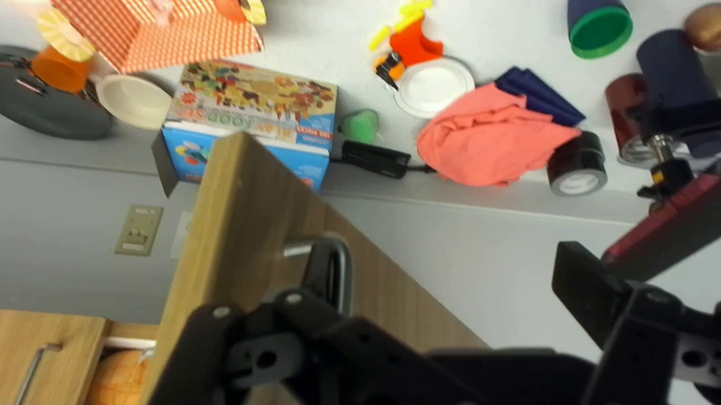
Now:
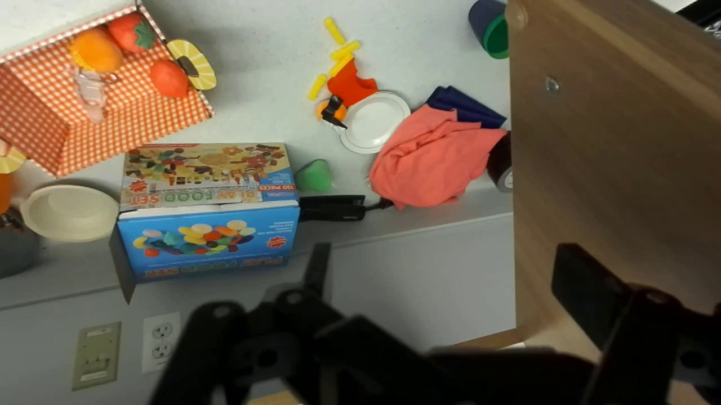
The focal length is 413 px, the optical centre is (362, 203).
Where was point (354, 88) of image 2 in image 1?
[417, 49]
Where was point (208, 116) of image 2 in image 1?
[258, 49]
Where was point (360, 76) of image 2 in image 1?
[427, 37]
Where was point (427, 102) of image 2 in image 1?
[495, 81]
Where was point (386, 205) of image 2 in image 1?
[430, 170]
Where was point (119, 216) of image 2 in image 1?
[165, 123]
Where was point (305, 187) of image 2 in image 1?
[349, 133]
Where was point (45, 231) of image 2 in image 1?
[116, 111]
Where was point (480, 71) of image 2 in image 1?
[568, 60]
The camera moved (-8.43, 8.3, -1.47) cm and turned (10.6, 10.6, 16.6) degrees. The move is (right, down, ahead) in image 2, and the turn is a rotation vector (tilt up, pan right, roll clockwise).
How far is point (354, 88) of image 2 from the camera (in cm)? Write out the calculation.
In image 1: (417, 49)
Lens distortion: small
Without the rotation = (417, 49) rotated by (-10.6, -10.6, -16.6) degrees = (307, 132)
Disparity in x = 307 - 354 = -47 px
Pixels from centre = 307 - 362 = -55 px
Depth = (focal length * move right - pixels from centre * move ahead) / disparity = (413 * (-8.43) - (-55) * (-1.47)) / (-47) = (-3481.59 - 80.85) / (-47) = -3562.44 / (-47) = 75.8 cm
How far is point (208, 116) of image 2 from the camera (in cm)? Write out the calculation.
In image 1: (258, 49)
Lens distortion: small
Without the rotation = (258, 49) rotated by (-10.6, -10.6, -16.6) degrees = (148, 170)
Disparity in x = 148 - 208 = -60 px
Pixels from centre = 148 - 362 = -214 px
Depth = (focal length * move right - pixels from centre * move ahead) / disparity = (413 * (-8.43) - (-214) * (-1.47)) / (-60) = (-3481.59 - 314.58) / (-60) = -3796.17 / (-60) = 63.3 cm
